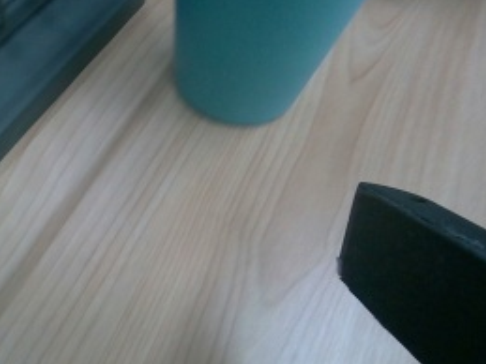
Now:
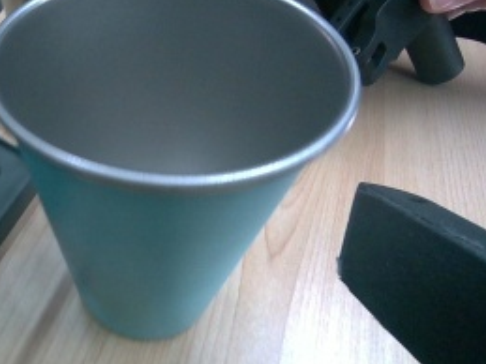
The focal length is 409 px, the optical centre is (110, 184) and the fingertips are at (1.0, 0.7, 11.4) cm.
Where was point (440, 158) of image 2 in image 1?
out of view
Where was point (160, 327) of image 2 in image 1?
[249, 113]
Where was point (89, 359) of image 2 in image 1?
[182, 135]
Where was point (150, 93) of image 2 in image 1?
out of view
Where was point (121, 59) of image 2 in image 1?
out of view
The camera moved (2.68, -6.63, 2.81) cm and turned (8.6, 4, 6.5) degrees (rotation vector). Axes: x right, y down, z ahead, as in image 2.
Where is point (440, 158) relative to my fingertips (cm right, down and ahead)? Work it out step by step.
Same point in image 1: out of view, so can't triangulate
Depth: about 22.4 cm
Right of the camera: about 18.3 cm
Down from the camera: about -1.4 cm
From the fingertips = (right, down, depth) - fingertips = (18.3, -1.4, 22.4) - (1.0, 0.7, 11.4) = (17.3, -2.1, 11.0) cm
Is that point where the fingertips would close? no
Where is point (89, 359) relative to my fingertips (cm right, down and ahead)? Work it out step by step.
Same point in image 1: (182, 135)
Lens distortion: small
Without the rotation = (182, 135) rotated by (-8.6, -4, -6.5) degrees = (150, 191)
Disparity in y = 191 - 359 = -168 px
Pixels from centre = 191 - 184 = 7 px
Depth = (focal length * move down - pixels from centre * move ahead) / disparity = (409 * (-6.63) - 7 * 2.81) / (-168) = (-2711.67 - 19.67) / (-168) = -2731.34 / (-168) = 16.3 cm
Right of the camera = (x - centre x) * depth / focal length = (89 - 110) * 16.3 / 409 = -0.8 cm
Down from the camera = (y - centre y) * depth / focal length = (359 - 184) * 16.3 / 409 = 7.0 cm
From the fingertips = (right, down, depth) - fingertips = (-0.8, 7.0, 16.3) - (1.0, 0.7, 11.4) = (-1.8, 6.3, 4.9) cm
Is that point where the fingertips would close? no
